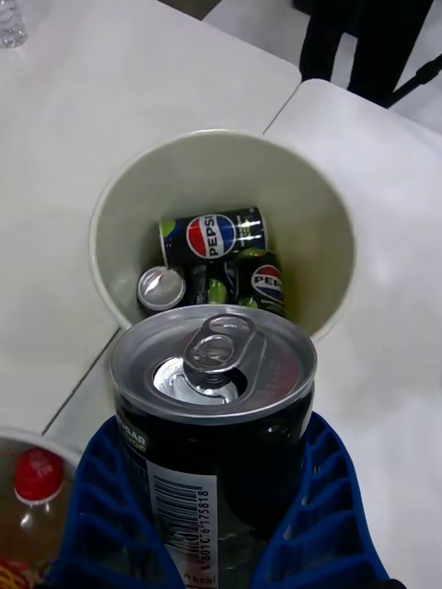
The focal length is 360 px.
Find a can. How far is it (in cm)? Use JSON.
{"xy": [216, 236], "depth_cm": 35.7}
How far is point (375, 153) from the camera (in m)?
0.607
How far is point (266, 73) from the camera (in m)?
0.659
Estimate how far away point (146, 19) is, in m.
0.691
